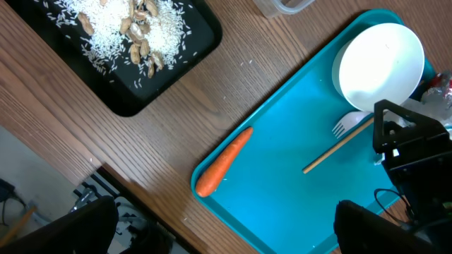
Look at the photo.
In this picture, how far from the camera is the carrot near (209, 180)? 360 millimetres from the camera.
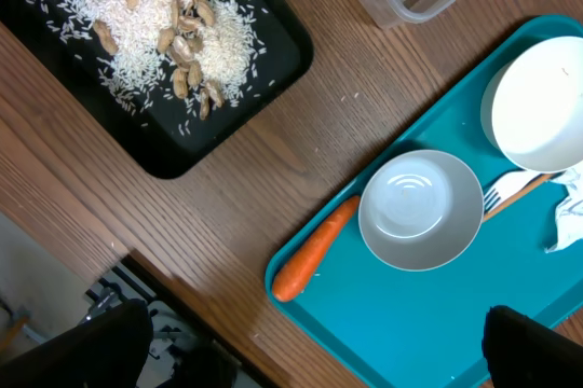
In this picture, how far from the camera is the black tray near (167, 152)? 343 millimetres from the camera.
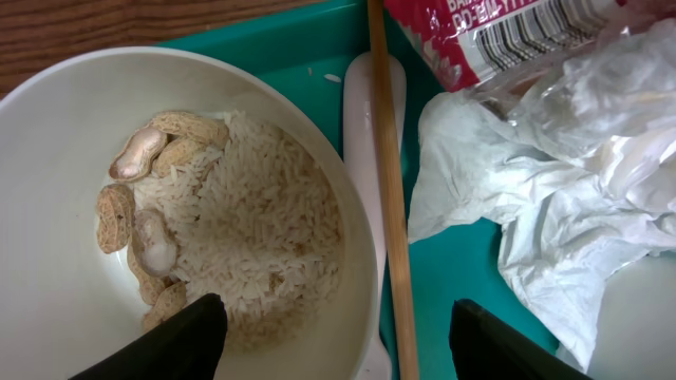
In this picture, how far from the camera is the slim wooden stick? 115 millimetres from the camera.
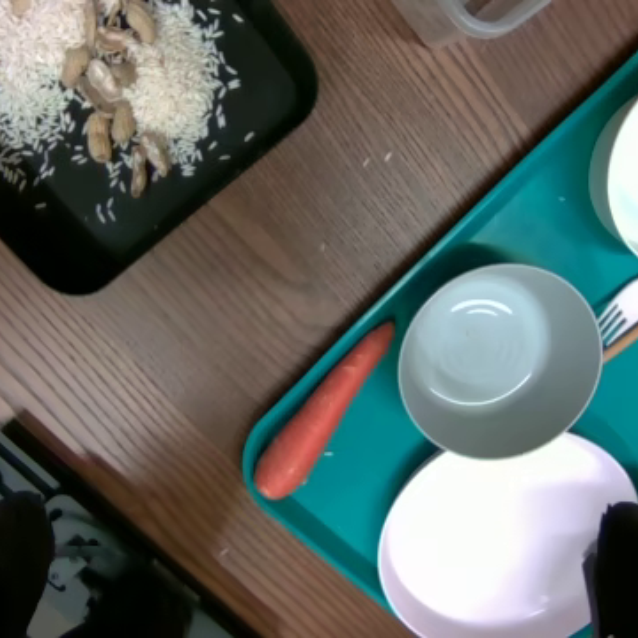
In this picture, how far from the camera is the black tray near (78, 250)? 345 millimetres from the camera.
